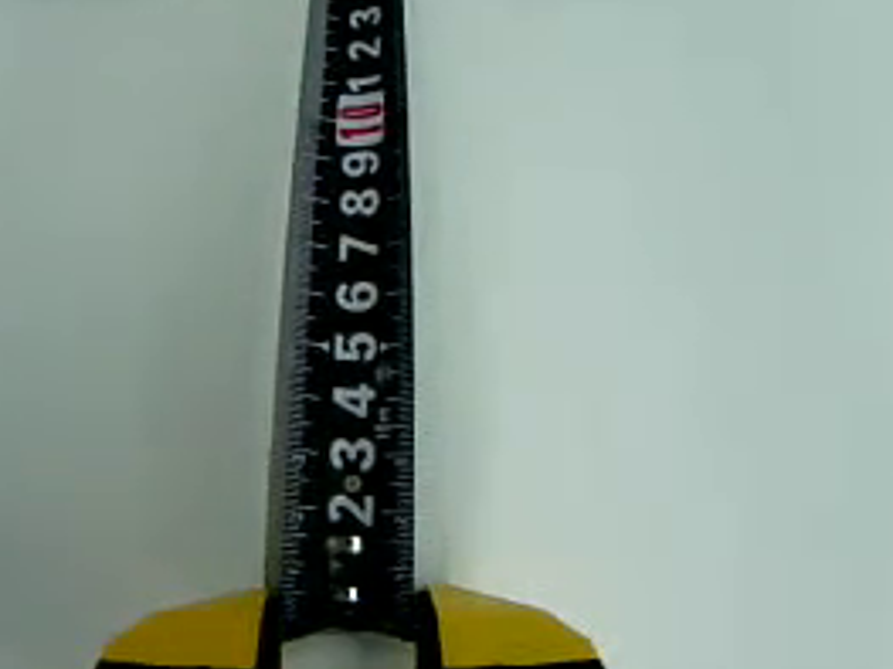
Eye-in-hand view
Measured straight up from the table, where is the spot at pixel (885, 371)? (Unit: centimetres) 0.0 centimeters
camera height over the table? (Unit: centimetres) 14.2 centimeters
